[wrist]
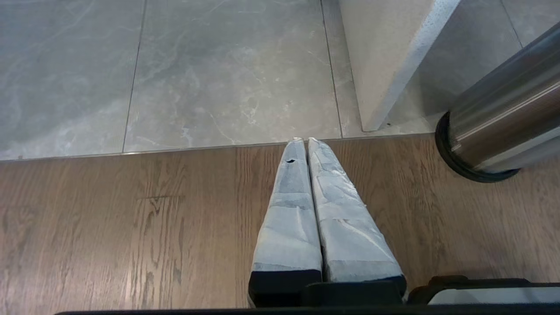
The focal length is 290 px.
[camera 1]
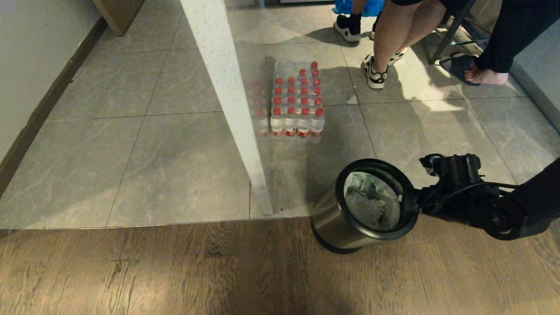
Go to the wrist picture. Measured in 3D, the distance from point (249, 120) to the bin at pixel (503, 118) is 60.6 cm.
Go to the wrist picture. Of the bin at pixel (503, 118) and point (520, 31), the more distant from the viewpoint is point (520, 31).
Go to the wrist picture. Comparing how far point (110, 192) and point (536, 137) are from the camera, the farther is point (110, 192).
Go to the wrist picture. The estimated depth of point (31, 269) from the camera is 68.0 cm.
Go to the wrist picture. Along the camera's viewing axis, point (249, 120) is 83.1 cm out.
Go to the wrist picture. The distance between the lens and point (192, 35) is 95.8 cm.
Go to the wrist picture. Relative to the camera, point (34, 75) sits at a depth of 89.6 cm.
